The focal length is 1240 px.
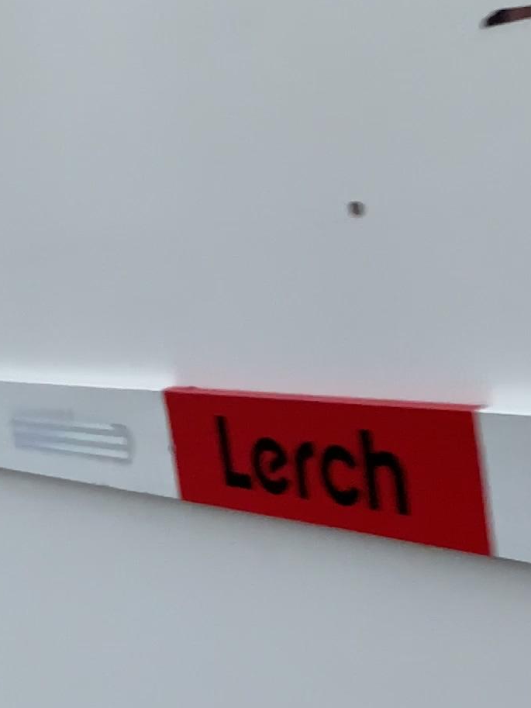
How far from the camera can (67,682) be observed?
1954 mm

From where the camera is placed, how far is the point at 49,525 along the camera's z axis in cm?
190

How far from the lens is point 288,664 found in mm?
1519

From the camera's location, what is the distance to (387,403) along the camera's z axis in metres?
1.29

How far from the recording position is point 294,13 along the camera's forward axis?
4.25ft

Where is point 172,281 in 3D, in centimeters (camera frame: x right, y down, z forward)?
(-12, -9, 154)

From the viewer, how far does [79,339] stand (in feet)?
5.68

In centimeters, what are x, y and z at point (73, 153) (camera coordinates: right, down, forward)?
(-26, -27, 165)

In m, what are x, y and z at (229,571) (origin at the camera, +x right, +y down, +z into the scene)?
(-0.04, 0.28, 1.58)

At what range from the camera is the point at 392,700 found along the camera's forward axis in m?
1.39

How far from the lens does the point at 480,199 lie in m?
1.16

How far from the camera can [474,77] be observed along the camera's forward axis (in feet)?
3.75
